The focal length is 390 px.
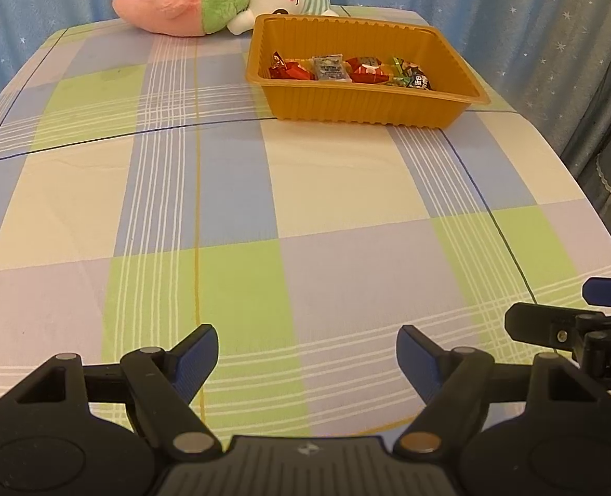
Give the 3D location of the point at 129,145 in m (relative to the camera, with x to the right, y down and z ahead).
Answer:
(-0.200, -0.116, 0.399)

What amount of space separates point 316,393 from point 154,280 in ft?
0.521

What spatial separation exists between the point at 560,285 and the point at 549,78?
1122mm

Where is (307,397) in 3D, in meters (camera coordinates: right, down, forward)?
(0.001, 0.104, 0.258)

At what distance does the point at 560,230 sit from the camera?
36.8 cm

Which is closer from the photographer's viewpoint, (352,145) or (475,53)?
(352,145)

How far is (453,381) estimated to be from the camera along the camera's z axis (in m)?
0.082

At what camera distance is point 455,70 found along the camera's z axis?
17.30 inches

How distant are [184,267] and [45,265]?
0.139m

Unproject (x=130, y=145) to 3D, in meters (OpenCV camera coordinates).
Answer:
(-0.200, -0.116, 0.400)

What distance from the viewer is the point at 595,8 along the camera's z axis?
77.9 centimetres

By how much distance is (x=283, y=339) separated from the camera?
0.930 ft

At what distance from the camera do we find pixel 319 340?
0.284m

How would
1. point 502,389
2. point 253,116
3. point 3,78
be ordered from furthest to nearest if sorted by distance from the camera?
point 3,78, point 253,116, point 502,389

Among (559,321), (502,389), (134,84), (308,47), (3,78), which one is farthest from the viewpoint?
(3,78)

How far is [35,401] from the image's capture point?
0.230 ft

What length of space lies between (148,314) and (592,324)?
0.291 metres

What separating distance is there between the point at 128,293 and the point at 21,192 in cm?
20.7

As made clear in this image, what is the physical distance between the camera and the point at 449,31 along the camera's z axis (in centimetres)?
89.2

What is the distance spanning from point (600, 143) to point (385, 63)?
1.124m

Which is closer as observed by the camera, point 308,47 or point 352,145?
point 352,145

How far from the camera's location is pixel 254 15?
53.8 cm

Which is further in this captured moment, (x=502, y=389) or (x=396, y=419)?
(x=396, y=419)
